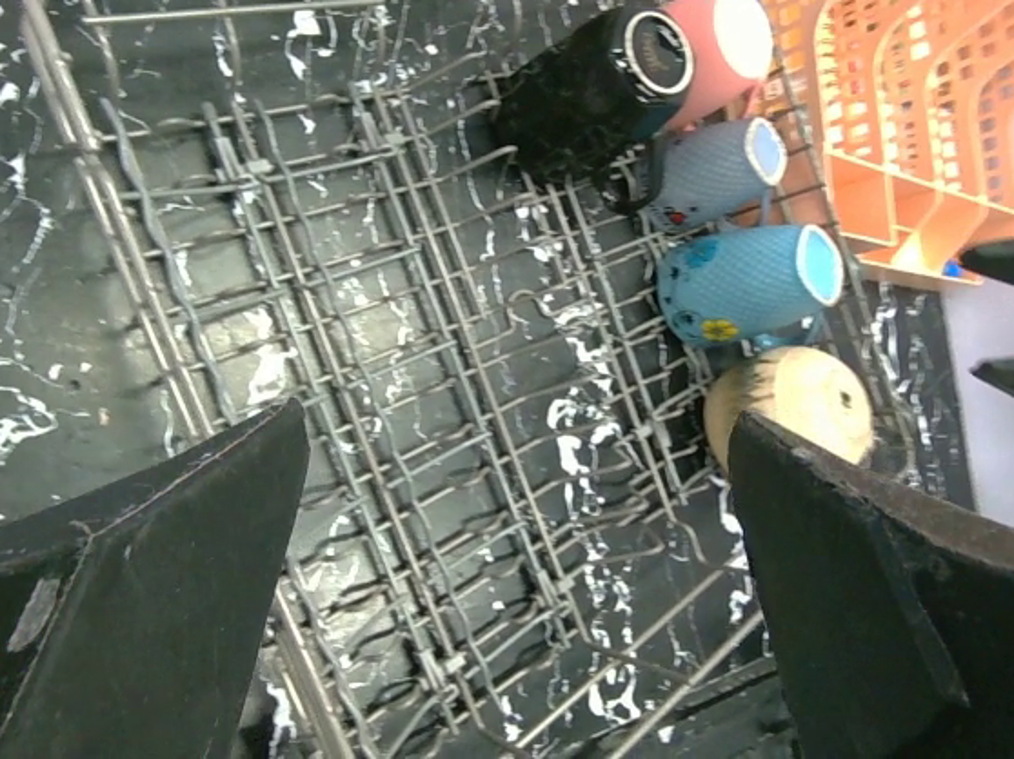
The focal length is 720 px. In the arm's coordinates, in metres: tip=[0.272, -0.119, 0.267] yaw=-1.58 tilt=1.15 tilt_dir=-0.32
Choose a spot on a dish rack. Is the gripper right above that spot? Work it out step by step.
Dish rack: pixel (518, 581)
Where the gripper would land: (236, 437)
Error right in the image ~ 0.169 m
Error up in the image ~ -0.083 m
Image right, in the arm's axes = (cos(yaw), sin(yaw)) = (cos(-1.58), sin(-1.58)) = (-0.009, -1.000)
Image up, in the arm's axes = (-sin(yaw), cos(yaw)) = (1.000, -0.009)
Move = error right * image right + error up * image up = 0.169 * (-0.009, -1.000) + (-0.083) * (1.000, -0.009) = (-0.085, -0.168) m
Target = tip + move = (0.272, -0.119) + (-0.085, -0.168) = (0.187, -0.287) m
Length of the move = sqrt((-0.085)**2 + (-0.168)**2) = 0.188 m
Lined up (within 0.02 m)? 0.188 >= 0.02, so no
